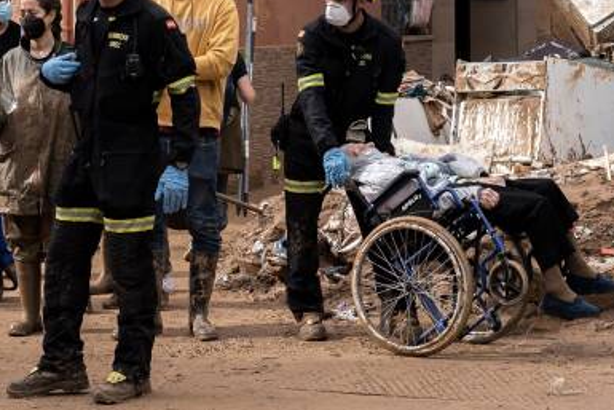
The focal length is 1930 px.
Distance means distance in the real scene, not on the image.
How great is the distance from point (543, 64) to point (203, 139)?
444 cm

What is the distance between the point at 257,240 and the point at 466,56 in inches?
383

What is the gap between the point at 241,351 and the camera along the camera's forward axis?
9653mm

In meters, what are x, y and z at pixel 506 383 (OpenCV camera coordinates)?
(0.89, 0.80, 8.64)

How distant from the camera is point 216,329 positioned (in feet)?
33.2

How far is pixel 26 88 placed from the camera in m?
9.60

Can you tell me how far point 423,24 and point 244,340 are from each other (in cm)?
981

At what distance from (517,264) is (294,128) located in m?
1.34

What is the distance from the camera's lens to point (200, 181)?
9737mm

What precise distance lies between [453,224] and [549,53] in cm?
702

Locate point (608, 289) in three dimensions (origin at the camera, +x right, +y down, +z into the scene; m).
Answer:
(1.58, 0.44, 10.06)

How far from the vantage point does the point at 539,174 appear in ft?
40.6

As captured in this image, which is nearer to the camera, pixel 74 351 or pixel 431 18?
pixel 74 351

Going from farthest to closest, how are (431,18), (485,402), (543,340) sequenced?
(431,18), (543,340), (485,402)

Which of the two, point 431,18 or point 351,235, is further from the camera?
point 431,18

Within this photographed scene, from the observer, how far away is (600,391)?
27.7 ft

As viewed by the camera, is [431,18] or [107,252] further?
[431,18]

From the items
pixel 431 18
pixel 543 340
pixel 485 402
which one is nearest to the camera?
pixel 485 402

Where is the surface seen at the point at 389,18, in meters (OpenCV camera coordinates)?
(0.82, -1.86, 19.13)

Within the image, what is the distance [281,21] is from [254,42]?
689mm

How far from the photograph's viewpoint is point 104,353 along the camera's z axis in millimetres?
9515

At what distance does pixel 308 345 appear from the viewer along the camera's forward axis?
980 cm

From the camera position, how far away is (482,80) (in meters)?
13.8
